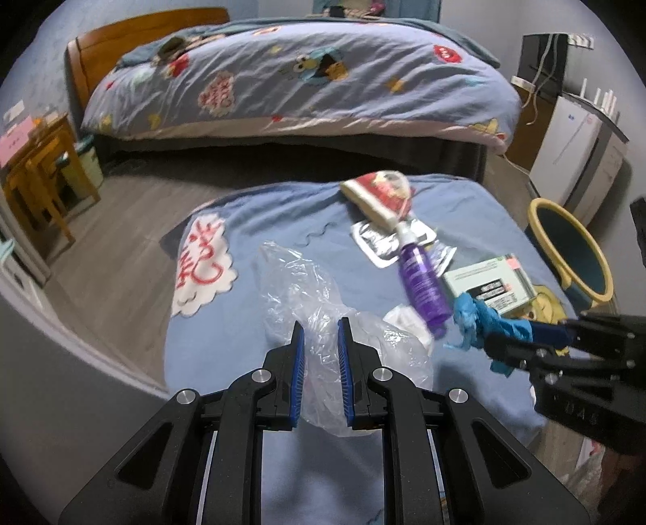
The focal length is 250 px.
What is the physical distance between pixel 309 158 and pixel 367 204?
2.211ft

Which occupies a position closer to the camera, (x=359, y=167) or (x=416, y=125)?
(x=416, y=125)

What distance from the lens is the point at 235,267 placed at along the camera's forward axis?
0.264 m

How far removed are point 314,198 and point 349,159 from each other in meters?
0.646

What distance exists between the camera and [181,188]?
78.0cm

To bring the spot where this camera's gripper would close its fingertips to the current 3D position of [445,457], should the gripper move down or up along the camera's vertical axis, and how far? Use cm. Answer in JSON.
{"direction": "down", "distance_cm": 2.1}

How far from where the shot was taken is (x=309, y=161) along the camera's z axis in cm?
86.3

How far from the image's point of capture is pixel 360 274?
27.3 cm

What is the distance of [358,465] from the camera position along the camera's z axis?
149 millimetres

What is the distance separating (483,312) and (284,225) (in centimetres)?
24.4

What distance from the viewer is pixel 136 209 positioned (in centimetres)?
71.7

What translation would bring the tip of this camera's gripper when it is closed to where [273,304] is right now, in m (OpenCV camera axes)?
(-0.029, -0.013, 0.012)

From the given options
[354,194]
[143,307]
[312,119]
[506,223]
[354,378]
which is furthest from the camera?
[312,119]

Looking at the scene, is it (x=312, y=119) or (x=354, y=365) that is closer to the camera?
(x=354, y=365)

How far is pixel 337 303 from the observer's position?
0.136 metres

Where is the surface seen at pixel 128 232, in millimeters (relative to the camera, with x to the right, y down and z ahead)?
(-655, -117, 645)

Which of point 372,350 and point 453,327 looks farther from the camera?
point 453,327

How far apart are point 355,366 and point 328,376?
37 millimetres

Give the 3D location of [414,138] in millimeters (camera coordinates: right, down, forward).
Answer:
(224, -316, 523)

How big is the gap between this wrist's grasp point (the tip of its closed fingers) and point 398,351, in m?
0.042

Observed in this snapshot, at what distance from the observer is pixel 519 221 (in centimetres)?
73.6

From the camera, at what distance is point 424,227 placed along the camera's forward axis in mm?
312

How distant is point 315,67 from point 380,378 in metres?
0.683

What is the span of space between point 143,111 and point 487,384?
1288 millimetres

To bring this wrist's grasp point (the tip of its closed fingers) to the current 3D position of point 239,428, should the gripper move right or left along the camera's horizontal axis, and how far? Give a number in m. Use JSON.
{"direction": "left", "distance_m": 0.022}

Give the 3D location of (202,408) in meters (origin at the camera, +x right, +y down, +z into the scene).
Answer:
(-0.039, 0.045, 0.063)

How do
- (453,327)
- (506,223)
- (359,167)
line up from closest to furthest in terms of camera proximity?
(453,327) → (506,223) → (359,167)
